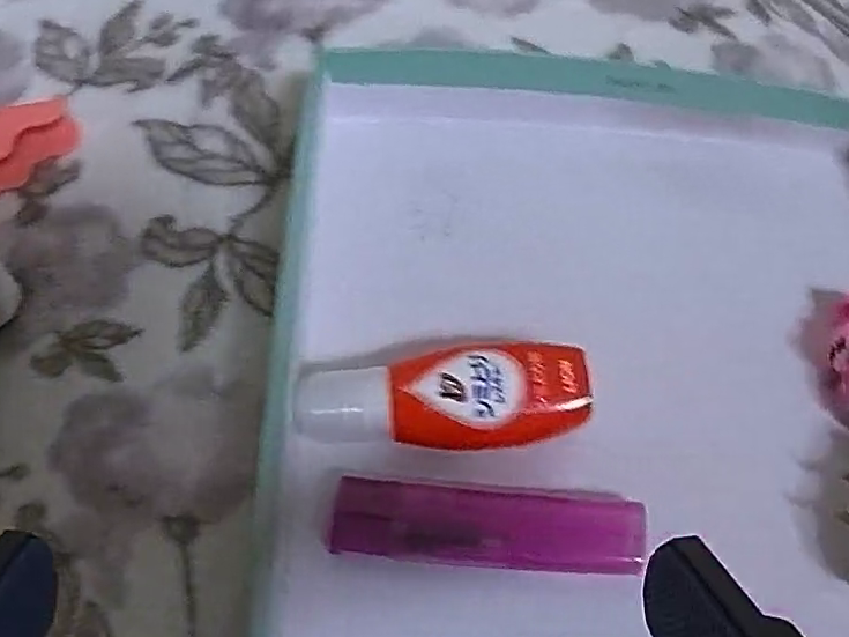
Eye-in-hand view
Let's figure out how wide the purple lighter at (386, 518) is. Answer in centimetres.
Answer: About 2 cm, judging by the image.
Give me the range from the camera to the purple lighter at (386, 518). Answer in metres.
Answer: It's about 0.17 m away.
